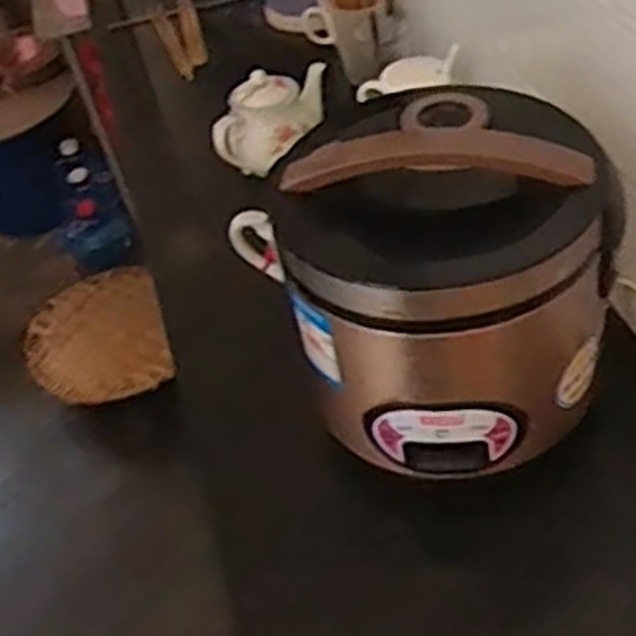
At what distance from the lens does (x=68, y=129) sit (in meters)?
2.232

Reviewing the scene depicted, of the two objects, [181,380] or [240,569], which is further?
[181,380]

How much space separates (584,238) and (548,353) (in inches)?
3.95

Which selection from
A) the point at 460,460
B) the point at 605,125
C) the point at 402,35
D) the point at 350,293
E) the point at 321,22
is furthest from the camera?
the point at 321,22

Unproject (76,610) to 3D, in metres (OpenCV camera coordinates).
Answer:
(-0.400, 0.491, 1.624)

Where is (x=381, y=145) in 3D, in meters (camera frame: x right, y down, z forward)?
(0.050, -0.134, 0.689)

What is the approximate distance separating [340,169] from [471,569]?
0.369m

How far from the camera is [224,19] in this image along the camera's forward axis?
1670mm

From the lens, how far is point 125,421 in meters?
1.882

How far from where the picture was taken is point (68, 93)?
222.8 centimetres

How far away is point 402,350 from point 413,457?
104 millimetres

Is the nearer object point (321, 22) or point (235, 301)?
point (321, 22)

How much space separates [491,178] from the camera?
2.215 feet

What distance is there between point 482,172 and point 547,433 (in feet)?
0.727

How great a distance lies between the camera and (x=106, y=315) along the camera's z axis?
6.605 ft

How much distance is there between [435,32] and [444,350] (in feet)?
2.387

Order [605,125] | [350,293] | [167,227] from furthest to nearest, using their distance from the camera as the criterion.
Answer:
[167,227]
[605,125]
[350,293]

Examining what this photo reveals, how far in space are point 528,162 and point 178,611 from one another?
44.01 inches

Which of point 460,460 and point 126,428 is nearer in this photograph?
point 460,460

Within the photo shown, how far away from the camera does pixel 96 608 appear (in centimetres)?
160.5

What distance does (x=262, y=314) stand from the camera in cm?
185.5

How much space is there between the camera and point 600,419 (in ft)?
2.586

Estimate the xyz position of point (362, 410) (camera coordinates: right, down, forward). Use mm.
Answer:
(37, 71, 709)
